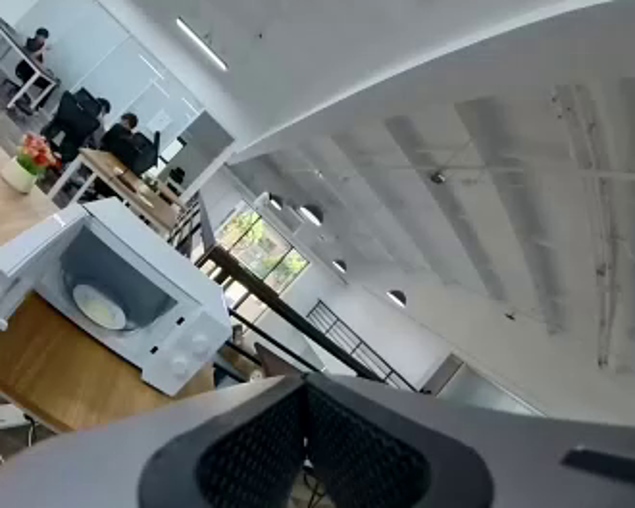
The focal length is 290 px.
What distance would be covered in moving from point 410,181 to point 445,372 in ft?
15.296

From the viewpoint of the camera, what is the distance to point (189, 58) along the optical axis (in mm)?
4432

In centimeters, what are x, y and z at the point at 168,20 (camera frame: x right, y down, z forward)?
(-269.8, -427.8, 396.8)

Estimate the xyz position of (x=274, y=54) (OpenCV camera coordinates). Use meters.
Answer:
(-0.657, -3.177, 3.994)

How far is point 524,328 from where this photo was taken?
5368 millimetres

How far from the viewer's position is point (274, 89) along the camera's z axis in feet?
16.052

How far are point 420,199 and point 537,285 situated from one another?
2.384 m

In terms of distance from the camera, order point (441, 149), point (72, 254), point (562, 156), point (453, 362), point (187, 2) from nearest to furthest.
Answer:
point (72, 254) < point (562, 156) < point (441, 149) < point (187, 2) < point (453, 362)

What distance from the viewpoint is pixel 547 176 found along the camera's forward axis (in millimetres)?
2595

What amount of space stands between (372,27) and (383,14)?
0.251m

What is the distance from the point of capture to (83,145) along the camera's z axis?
7.874 ft

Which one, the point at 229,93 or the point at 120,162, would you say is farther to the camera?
the point at 229,93

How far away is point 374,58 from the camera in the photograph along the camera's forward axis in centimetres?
287.7

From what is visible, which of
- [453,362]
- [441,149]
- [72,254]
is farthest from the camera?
[453,362]

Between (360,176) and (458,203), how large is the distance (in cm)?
192.8

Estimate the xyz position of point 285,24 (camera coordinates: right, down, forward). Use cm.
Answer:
(-39.0, -311.7, 324.8)

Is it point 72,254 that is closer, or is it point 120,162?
point 72,254

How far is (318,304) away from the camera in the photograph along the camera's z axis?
669.5 cm

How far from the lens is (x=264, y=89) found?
5.066 metres

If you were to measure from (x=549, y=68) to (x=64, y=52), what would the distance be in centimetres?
651.4

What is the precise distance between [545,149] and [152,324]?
132.94 inches

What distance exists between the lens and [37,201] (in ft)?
2.487

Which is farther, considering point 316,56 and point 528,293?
point 528,293
